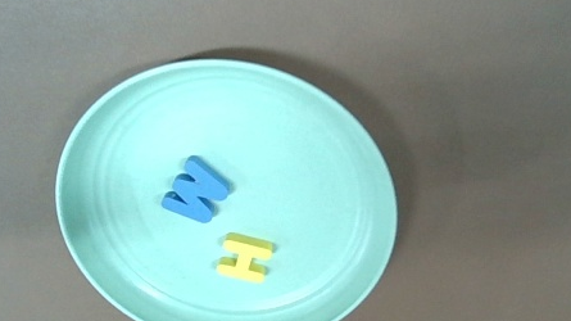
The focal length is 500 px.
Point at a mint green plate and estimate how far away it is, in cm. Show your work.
Pixel: (307, 172)
Edges: (62, 230), (387, 168)
Span in the image = √((387 - 62)² + (230 - 168)²) = 331 px
True span ≈ 19.5 cm
Depth = focal length · true span / span in the image = 500 · 19.5 / 331 = 29.5 cm
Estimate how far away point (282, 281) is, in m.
0.34
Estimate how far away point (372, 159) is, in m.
0.28
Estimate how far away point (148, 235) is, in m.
0.32
